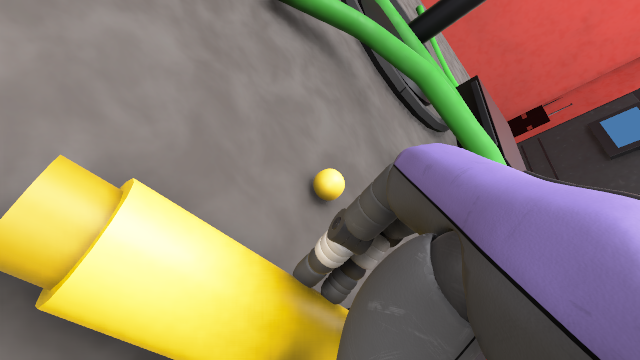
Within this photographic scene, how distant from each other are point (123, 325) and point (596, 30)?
3.338m

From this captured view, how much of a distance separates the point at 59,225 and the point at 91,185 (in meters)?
0.016

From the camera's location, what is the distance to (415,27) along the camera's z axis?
64.9 centimetres

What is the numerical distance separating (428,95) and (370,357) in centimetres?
36.8

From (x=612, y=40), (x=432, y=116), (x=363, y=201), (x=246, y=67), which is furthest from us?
(x=612, y=40)

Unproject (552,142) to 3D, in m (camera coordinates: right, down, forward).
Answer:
(1.663, -0.268, 2.543)

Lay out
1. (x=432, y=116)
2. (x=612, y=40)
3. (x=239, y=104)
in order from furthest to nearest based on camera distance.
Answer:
(x=612, y=40) > (x=432, y=116) > (x=239, y=104)

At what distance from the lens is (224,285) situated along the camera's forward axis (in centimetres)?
13.2

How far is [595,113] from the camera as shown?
2.454 metres

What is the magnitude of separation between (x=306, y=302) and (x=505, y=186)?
10.9 cm

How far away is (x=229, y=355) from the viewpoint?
136mm

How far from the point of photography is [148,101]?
205 millimetres

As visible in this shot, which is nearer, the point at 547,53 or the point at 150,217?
the point at 150,217

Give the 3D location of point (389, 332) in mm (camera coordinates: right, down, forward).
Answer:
(16, 34, 80)

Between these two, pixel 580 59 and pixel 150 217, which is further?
pixel 580 59

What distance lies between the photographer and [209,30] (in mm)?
275

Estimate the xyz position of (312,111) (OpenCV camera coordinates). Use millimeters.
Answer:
(-7, -66, 344)

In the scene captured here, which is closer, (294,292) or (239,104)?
(294,292)

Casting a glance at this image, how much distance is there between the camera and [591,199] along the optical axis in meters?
0.063

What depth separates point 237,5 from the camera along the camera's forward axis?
1.056 feet

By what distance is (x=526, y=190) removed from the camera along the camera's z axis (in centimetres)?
7.3

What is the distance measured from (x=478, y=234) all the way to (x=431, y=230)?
0.022 metres

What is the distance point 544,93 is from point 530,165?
76.4cm
